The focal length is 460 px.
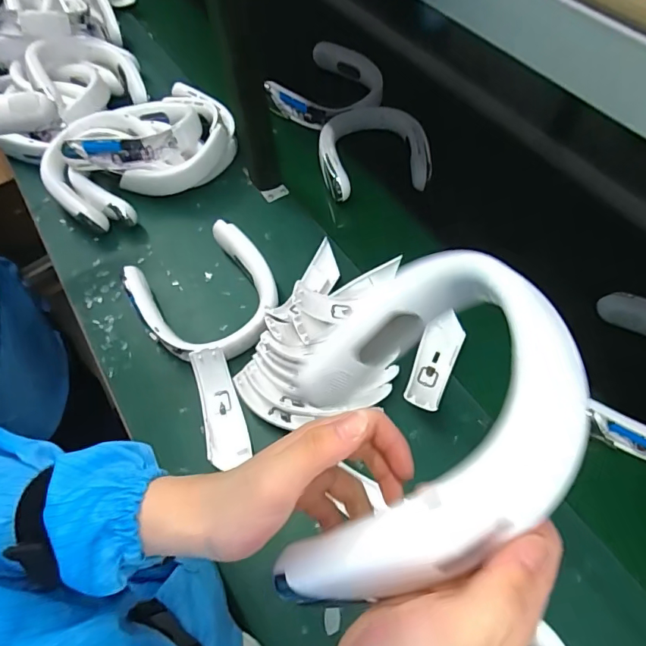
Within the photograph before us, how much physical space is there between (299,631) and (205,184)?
675 mm

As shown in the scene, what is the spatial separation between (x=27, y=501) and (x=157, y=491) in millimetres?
71

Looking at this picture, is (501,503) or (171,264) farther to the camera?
(171,264)

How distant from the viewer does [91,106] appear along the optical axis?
896 mm

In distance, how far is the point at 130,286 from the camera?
0.660 m

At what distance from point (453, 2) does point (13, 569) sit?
1.407 ft

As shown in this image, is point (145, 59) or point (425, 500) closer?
point (425, 500)

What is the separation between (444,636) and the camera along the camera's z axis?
180mm

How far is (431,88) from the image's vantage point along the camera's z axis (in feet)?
3.035

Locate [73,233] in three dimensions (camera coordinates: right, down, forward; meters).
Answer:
(-0.420, -0.151, 0.779)

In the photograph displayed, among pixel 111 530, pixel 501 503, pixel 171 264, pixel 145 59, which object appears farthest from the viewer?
pixel 145 59

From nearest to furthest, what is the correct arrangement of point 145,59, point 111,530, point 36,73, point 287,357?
point 111,530
point 287,357
point 36,73
point 145,59

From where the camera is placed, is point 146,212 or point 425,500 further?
point 146,212

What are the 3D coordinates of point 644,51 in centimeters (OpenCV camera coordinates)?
(16.1, -13.6, 23.1)

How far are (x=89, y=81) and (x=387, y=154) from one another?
0.595 m

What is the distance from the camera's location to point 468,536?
0.652 ft

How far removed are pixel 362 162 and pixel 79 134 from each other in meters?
0.495

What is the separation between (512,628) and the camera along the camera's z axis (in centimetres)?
18.5

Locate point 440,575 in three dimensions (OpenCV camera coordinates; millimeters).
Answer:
(53, 115, 211)

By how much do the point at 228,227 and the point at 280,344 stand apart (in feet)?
0.718

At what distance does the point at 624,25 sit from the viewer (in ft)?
0.756

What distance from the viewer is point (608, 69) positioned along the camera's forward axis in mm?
248

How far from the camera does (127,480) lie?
9.58 inches
